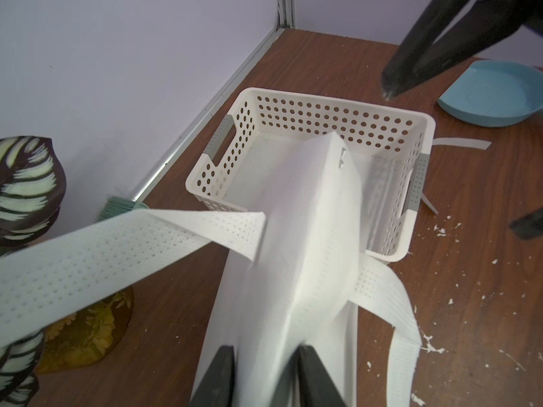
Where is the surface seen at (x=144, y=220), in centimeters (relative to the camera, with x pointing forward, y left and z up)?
(8.3, 4.7, -0.6)

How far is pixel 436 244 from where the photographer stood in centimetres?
32.5

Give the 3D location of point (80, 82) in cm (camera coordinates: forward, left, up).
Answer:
(33.1, 27.3, 16.0)

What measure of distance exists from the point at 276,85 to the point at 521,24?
46.4 centimetres

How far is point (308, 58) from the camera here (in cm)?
56.8

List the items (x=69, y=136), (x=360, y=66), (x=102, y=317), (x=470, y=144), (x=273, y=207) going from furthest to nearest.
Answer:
(x=360, y=66) → (x=470, y=144) → (x=69, y=136) → (x=102, y=317) → (x=273, y=207)

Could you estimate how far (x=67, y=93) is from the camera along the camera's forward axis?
1.061ft

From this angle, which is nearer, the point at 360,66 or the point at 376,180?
the point at 376,180

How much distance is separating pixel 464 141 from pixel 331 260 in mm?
444

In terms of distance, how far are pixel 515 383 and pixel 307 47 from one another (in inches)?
26.14

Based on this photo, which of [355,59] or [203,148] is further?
[355,59]

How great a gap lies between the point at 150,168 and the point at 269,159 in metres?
0.253

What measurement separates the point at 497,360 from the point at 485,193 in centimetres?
21.3

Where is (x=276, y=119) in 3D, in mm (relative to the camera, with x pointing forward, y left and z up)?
(430, -9, 141)

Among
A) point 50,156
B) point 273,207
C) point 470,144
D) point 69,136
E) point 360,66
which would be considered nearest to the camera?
point 273,207

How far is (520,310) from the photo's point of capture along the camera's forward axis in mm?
274

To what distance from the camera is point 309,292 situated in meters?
0.078

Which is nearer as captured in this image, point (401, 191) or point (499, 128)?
point (401, 191)

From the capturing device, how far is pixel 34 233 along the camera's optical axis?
16.5 centimetres

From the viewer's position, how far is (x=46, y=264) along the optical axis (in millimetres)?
71

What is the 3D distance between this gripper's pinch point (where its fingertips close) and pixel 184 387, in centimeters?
27.6

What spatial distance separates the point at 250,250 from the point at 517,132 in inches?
20.55

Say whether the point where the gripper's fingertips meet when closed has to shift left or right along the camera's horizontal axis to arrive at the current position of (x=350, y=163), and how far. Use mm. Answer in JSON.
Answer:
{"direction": "right", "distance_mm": 41}

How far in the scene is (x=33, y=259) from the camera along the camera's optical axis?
70 millimetres

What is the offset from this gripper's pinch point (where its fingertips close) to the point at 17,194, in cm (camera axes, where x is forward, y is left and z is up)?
(6.5, 17.6, 6.3)

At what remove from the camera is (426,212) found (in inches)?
13.75

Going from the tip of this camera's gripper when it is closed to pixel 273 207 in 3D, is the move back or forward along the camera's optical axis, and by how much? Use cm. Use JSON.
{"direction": "forward", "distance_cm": 1.9}
